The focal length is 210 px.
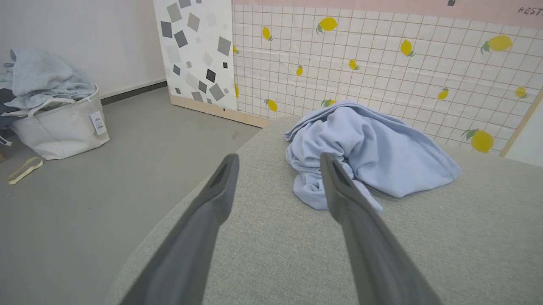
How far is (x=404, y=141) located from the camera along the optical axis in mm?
301

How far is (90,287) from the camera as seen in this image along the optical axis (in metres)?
0.507

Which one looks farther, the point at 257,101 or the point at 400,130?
the point at 257,101

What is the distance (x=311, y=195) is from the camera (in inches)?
10.19

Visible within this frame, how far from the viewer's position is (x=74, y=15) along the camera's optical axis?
3.566ft

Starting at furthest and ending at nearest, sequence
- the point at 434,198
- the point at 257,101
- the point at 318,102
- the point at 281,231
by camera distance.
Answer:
1. the point at 257,101
2. the point at 318,102
3. the point at 434,198
4. the point at 281,231

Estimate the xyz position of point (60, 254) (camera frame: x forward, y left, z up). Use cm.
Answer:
(57.4, 60.5, -31.7)

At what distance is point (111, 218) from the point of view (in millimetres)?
681

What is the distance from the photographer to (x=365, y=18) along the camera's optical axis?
75.0 centimetres

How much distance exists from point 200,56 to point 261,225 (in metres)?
1.118

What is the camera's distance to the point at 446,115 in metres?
0.775

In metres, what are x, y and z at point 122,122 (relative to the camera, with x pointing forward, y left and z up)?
(1.218, 0.864, 0.132)

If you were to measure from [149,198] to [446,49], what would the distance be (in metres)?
1.154

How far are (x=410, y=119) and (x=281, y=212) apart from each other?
814 millimetres

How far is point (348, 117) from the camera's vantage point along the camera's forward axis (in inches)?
10.71

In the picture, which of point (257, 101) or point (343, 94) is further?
point (257, 101)

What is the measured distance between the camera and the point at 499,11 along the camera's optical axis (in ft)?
1.924

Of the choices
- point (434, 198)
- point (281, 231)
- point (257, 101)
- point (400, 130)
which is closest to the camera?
point (281, 231)

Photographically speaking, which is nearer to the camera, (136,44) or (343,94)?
(343,94)

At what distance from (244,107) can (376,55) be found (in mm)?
673

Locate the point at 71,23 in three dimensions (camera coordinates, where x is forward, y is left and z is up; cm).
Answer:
(108.6, 108.2, 66.6)

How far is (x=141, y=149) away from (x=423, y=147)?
109.0cm

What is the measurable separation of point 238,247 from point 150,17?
1.752 meters
